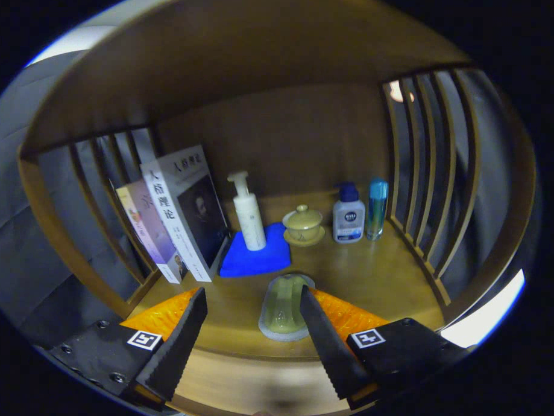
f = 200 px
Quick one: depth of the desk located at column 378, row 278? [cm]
I'd estimate 28.4 centimeters.

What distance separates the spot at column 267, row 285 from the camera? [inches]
That's 12.3 inches.

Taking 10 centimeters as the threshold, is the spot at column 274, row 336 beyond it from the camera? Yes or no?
yes

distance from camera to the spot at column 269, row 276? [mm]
The camera is 334 millimeters from the spot at column 269, row 276.

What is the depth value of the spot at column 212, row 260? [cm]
About 34.9 centimeters.

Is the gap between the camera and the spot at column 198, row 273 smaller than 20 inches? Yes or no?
yes

